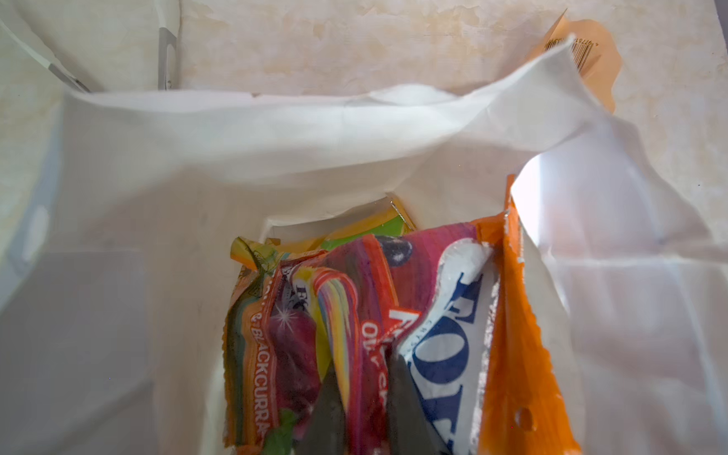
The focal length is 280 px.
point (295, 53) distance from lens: 32 centimetres
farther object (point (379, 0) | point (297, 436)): point (379, 0)
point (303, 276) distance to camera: 10 centimetres
